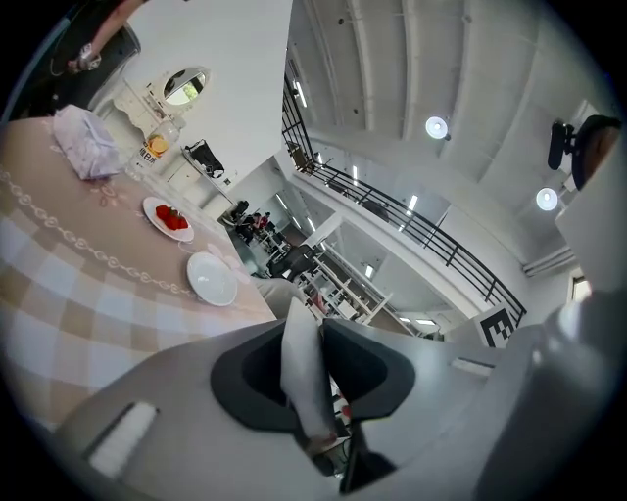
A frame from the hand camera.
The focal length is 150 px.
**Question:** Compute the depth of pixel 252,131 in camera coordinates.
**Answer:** 181.9 cm

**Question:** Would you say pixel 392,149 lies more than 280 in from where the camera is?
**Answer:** no

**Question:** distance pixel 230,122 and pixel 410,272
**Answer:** 410.5 cm

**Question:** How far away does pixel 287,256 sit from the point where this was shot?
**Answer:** 246.2 cm

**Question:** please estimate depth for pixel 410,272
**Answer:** 276.7 cm

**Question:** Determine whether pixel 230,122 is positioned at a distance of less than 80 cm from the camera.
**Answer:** no

